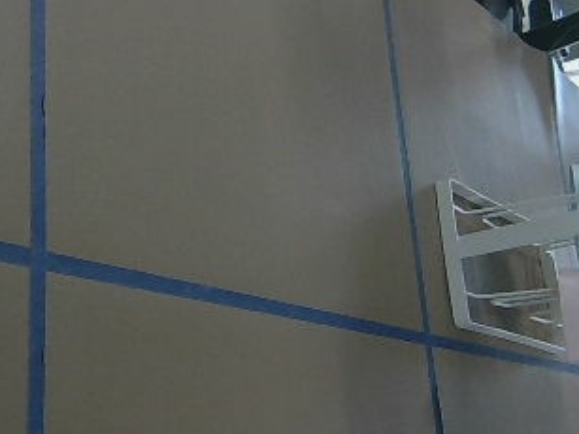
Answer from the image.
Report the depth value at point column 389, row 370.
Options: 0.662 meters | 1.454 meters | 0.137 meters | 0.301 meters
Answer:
0.662 meters
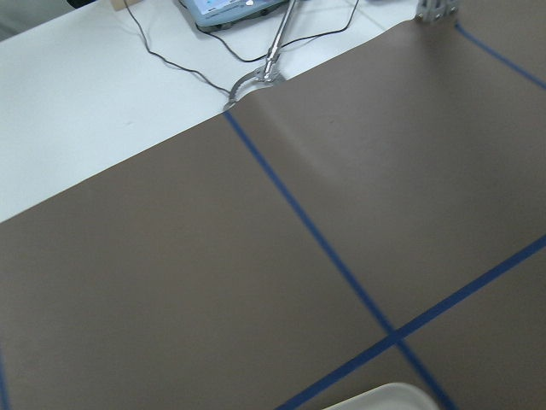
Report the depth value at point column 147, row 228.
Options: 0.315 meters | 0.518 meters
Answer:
0.518 meters
